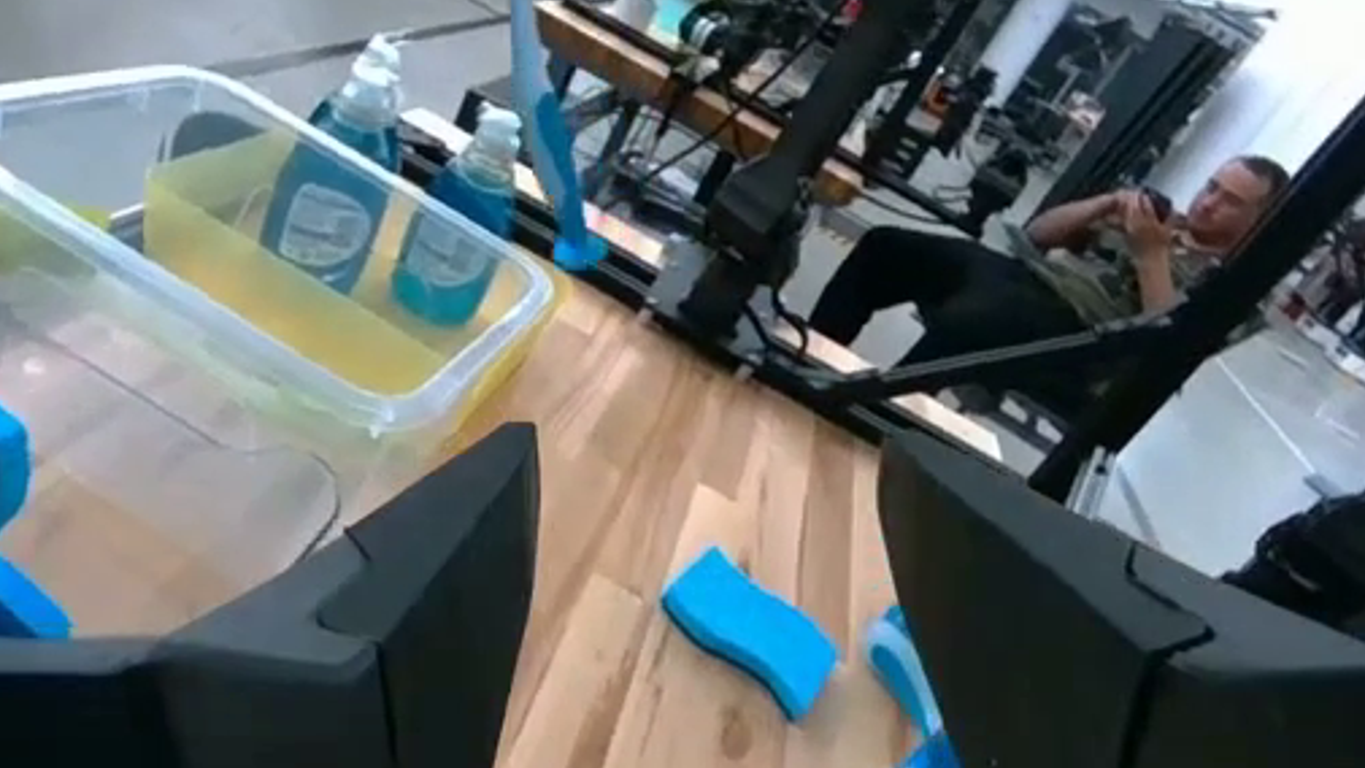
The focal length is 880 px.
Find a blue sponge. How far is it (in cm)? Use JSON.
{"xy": [733, 620], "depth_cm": 53.1}
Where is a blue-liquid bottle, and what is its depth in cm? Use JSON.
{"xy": [444, 269], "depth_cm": 51.2}
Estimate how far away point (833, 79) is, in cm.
75.2
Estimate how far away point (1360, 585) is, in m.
0.785
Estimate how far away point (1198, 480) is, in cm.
349.8
